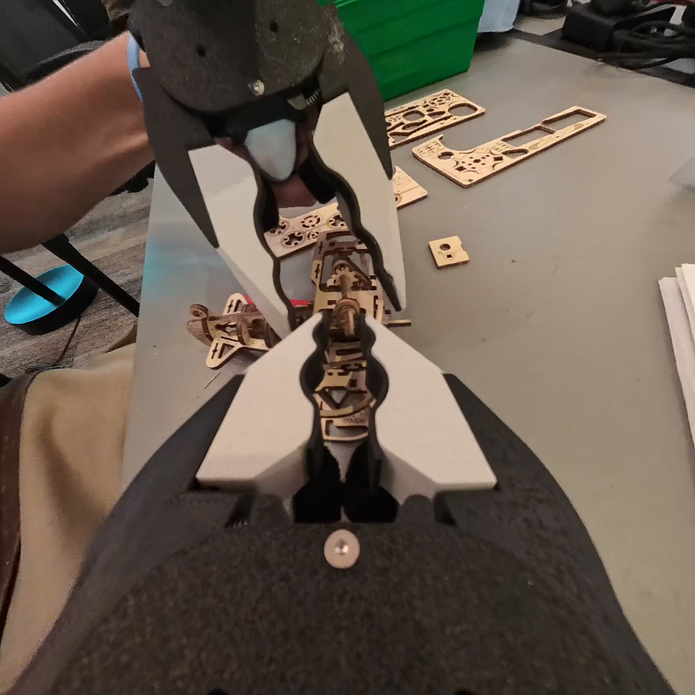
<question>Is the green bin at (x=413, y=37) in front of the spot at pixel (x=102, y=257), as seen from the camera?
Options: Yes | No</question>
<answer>Yes</answer>
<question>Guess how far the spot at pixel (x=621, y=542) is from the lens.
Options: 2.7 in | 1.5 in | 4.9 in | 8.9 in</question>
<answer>4.9 in</answer>
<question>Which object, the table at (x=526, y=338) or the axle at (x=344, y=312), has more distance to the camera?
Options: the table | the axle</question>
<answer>the table</answer>
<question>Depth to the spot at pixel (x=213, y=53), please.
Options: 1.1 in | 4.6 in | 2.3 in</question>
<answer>4.6 in</answer>
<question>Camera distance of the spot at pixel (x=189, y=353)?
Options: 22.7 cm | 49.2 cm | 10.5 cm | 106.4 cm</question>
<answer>22.7 cm</answer>
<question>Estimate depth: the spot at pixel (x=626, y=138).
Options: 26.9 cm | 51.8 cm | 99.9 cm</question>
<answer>26.9 cm</answer>
